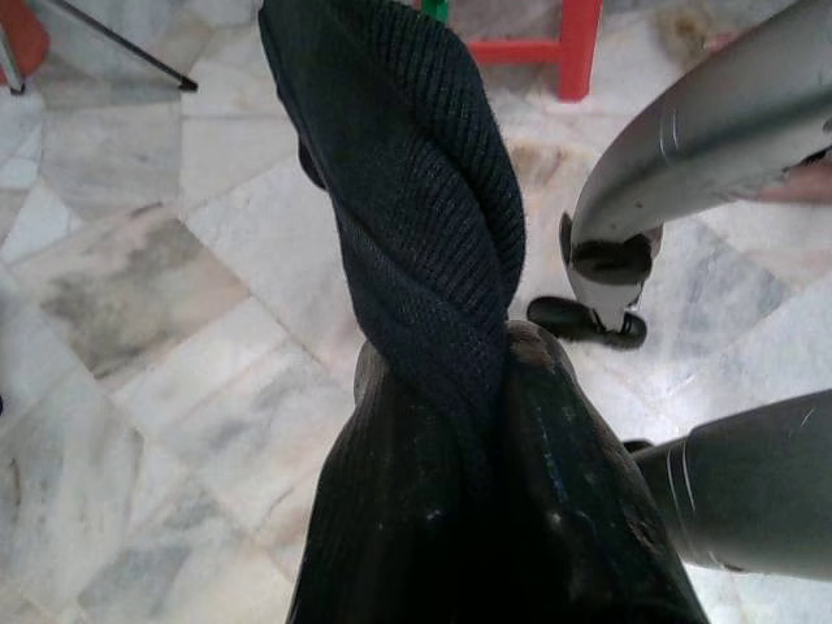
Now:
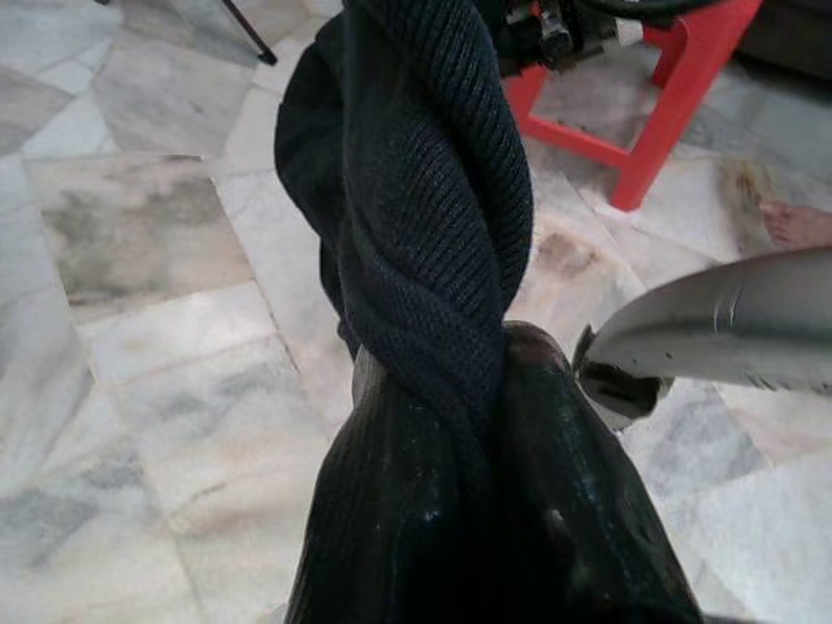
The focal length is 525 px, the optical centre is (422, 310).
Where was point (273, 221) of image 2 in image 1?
[249, 235]
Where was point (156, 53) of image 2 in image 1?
[86, 122]
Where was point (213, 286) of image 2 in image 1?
[217, 315]
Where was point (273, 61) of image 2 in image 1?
[194, 87]
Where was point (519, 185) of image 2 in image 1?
on the gripper
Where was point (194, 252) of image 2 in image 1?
[188, 291]
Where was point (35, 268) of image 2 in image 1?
[54, 357]
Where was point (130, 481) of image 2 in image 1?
[208, 514]
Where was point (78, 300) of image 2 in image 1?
[102, 372]
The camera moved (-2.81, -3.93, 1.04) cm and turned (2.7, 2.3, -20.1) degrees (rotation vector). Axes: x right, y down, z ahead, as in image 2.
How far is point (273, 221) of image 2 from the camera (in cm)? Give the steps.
Match in image 1: (249, 235)
Lens distortion: small
Without the rotation = (249, 235) rotated by (-2.7, -2.3, 20.1) degrees = (260, 200)
Disparity in y = 200 − 221 = -21 px
Pixels from centre = 200 − 310 = -110 px
Depth = (focal length × move down − pixels from centre × move ahead) / disparity = (525 × (-3.93) − (-110) × 1.04) / (-21) = (-2063.25 − (-114.4)) / (-21) = -1948.85 / (-21) = 92.8 cm
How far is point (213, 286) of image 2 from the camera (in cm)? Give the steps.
Match in image 1: (217, 315)
Lens distortion: small
Without the rotation = (217, 315) rotated by (-2.7, -2.3, 20.1) degrees = (200, 264)
Disparity in y = 264 − 286 = -22 px
Pixels from centre = 264 − 310 = -46 px
Depth = (focal length × move down − pixels from centre × move ahead) / disparity = (525 × (-3.93) − (-46) × 1.04) / (-22) = (-2063.25 − (-47.84)) / (-22) = -2015.41 / (-22) = 91.6 cm
